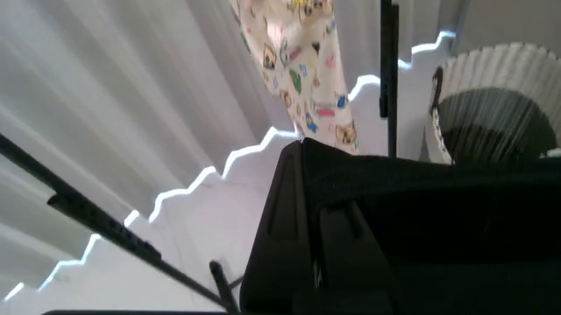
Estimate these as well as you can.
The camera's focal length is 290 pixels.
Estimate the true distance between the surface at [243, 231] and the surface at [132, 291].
19.1 inches
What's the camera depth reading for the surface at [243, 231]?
45.8 inches
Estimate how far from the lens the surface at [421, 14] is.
55.2 inches
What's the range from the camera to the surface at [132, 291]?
43.3 inches
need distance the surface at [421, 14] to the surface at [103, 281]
74.6 inches
